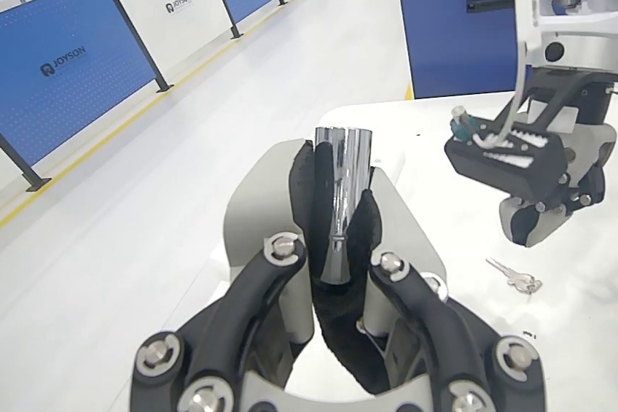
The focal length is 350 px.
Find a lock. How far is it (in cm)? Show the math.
Pixel: (346, 162)
Edges: (338, 285), (343, 127)
Span in the image = √((343 − 338)² + (285 − 127)²) = 158 px
Physical span ≈ 5.0 cm
Distance from the camera = focal length × physical span ÷ span in the image = 350 × 5.0 ÷ 158 = 11.1 cm
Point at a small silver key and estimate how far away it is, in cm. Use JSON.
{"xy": [516, 279], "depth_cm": 38.1}
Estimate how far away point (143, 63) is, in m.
3.230
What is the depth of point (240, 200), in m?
0.096
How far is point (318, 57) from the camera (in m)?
3.002
